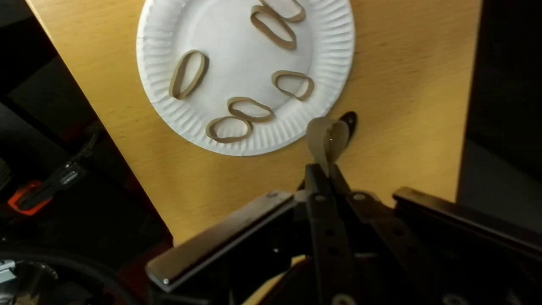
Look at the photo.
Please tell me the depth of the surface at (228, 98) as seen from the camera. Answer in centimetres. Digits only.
35.1

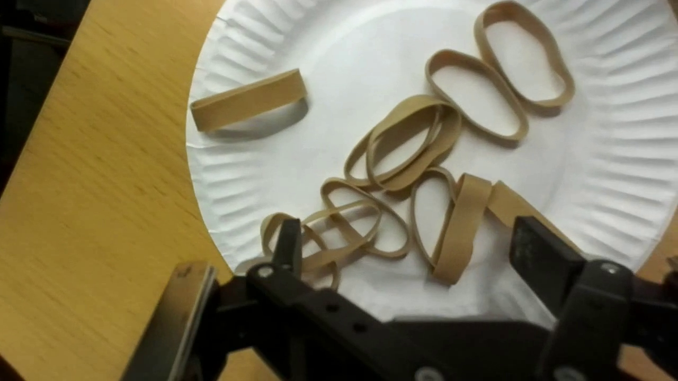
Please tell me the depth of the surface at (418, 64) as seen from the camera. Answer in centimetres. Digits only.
18.3

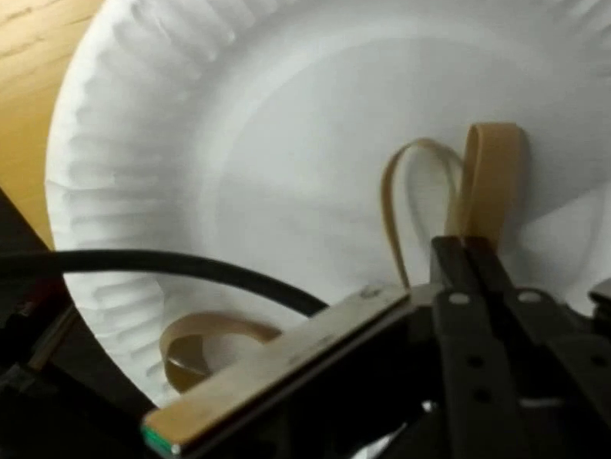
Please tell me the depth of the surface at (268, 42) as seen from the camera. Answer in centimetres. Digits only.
16.6

